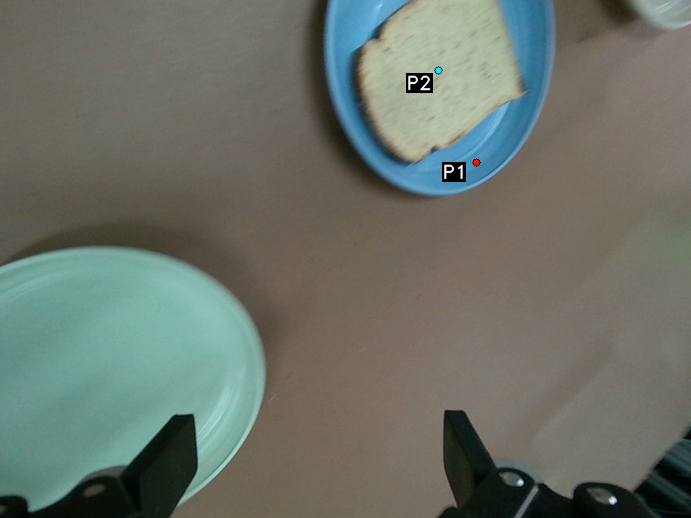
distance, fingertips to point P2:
10 in
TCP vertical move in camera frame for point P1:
up
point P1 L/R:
right
